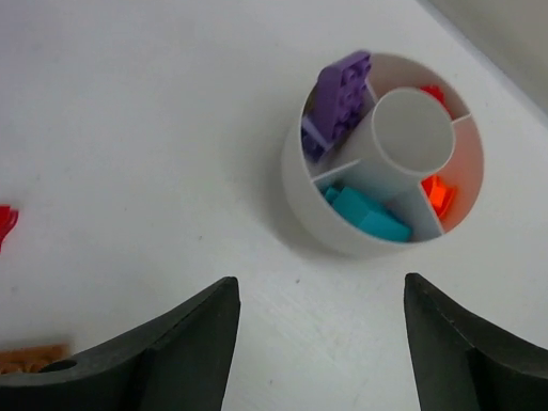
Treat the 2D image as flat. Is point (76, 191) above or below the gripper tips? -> Above
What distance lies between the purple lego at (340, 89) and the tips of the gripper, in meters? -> Approx. 0.178 meters
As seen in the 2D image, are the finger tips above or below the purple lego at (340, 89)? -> Below
